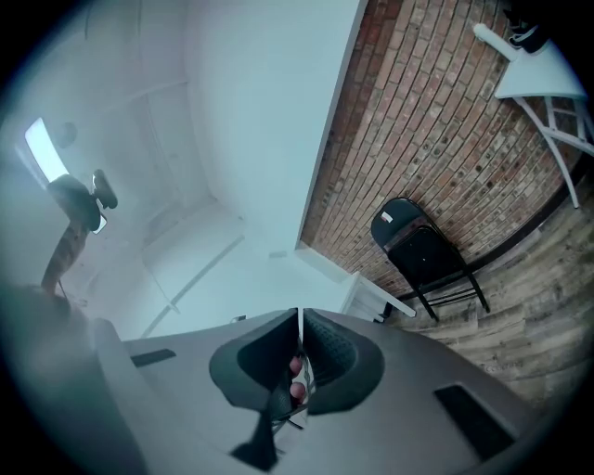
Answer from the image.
Q1. By what amount is the point at (363, 288) deeper than the point at (342, 201)? Answer in mm. Roughly is fine.
A1. 481 millimetres

